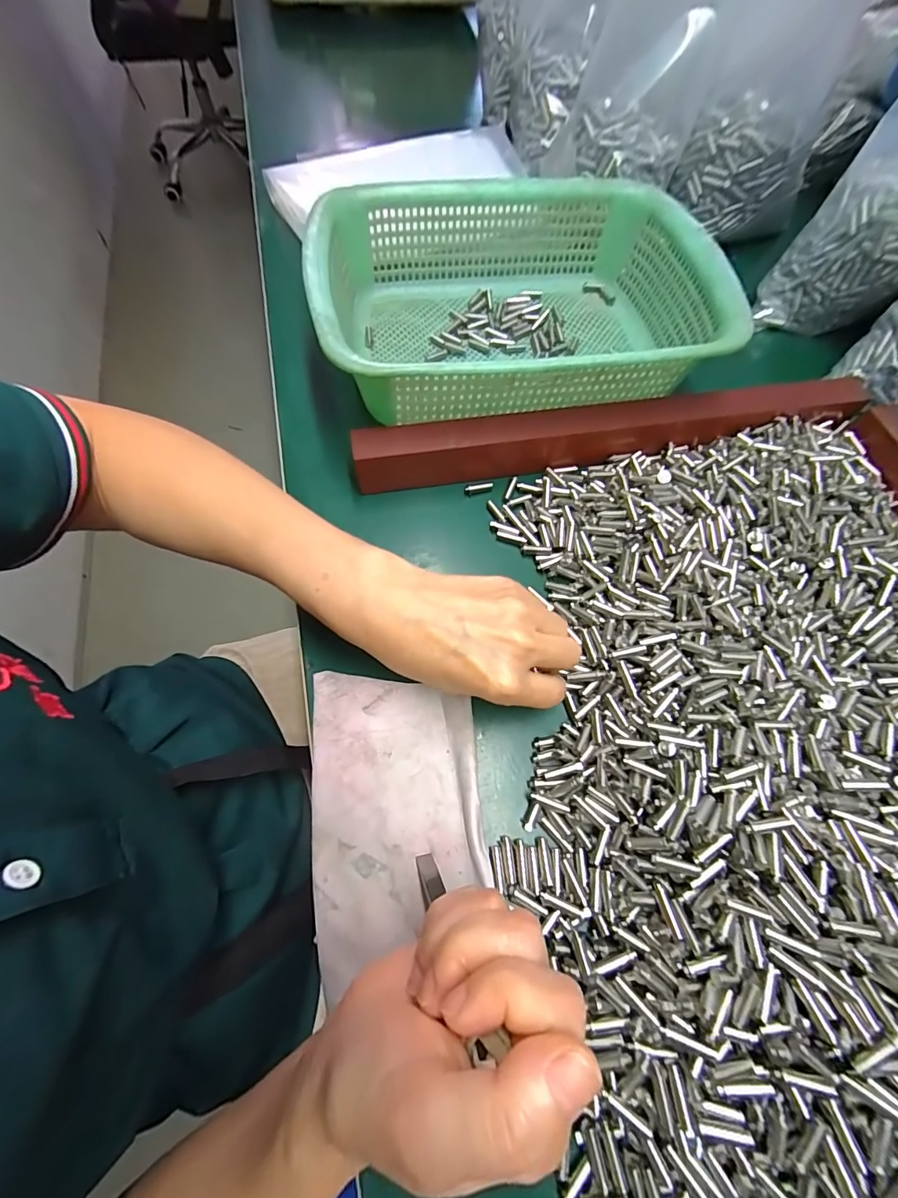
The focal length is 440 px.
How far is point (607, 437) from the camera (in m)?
0.308
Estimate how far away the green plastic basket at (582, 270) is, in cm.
34.4
